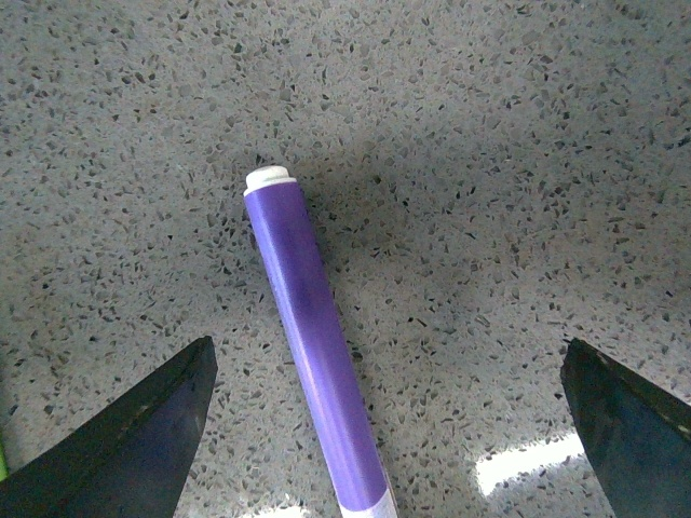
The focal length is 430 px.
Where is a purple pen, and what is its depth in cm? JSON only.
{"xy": [274, 200], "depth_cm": 11.3}
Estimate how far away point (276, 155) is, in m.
0.125
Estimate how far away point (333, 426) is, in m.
0.119
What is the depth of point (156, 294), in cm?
12.8
